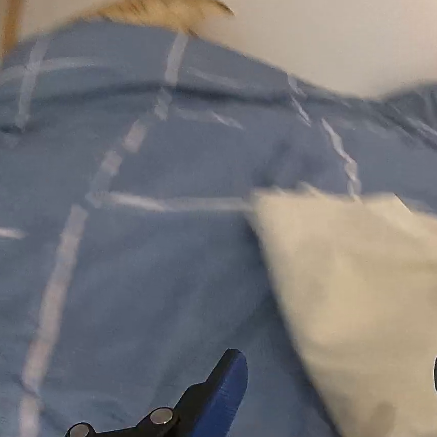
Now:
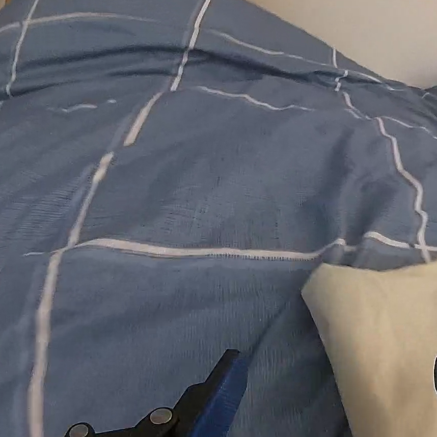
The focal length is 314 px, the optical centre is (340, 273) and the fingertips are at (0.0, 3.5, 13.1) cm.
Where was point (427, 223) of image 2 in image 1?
[362, 188]
